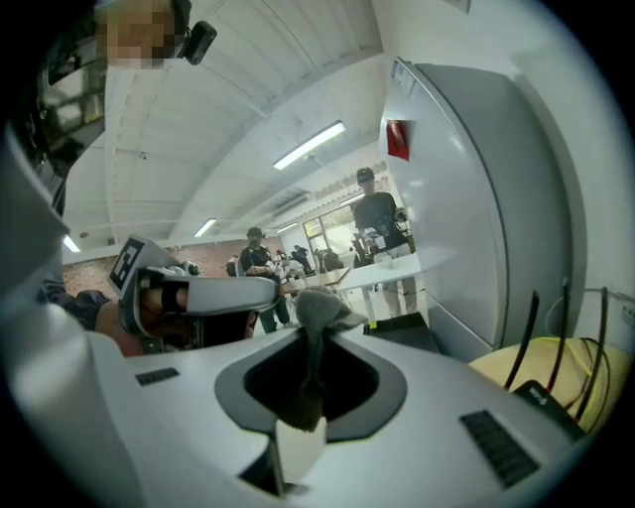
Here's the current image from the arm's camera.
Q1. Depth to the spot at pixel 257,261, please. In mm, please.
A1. ~2156mm.

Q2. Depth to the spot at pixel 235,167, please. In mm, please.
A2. ~2267mm.

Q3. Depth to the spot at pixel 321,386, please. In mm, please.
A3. ~91mm.

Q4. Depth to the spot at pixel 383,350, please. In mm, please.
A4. ~64mm.

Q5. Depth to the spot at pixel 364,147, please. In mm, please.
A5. ~2761mm.

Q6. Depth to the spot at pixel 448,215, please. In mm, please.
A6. ~371mm.

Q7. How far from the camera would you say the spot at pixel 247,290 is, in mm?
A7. ~120mm.

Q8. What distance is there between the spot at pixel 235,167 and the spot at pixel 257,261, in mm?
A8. ~1770mm.

